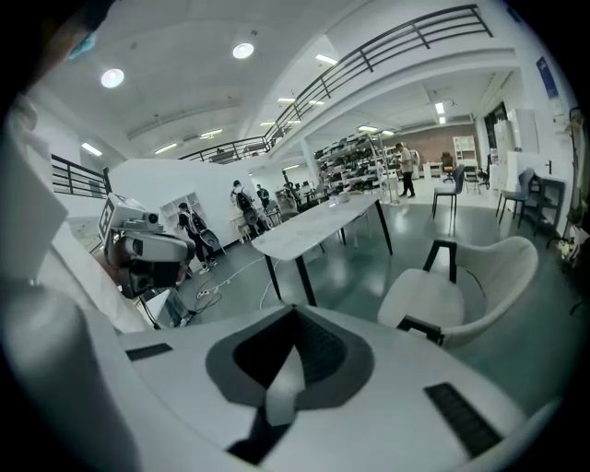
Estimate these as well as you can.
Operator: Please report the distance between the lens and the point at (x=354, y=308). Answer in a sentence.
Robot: The camera sees the point at (x=354, y=308) at a depth of 3.6 feet.
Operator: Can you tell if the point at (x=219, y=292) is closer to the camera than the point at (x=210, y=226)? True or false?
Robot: True.
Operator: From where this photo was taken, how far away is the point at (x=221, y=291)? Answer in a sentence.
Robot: By my estimate, the point at (x=221, y=291) is 6.7 feet from the camera.
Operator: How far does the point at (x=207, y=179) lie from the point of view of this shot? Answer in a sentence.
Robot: Looking through the camera, the point at (x=207, y=179) is about 11.8 feet away.
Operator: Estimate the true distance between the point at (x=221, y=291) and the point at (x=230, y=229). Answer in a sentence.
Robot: The point at (x=221, y=291) and the point at (x=230, y=229) are 7.9 feet apart.
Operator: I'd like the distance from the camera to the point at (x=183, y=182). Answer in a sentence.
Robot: The depth of the point at (x=183, y=182) is 10.8 feet.
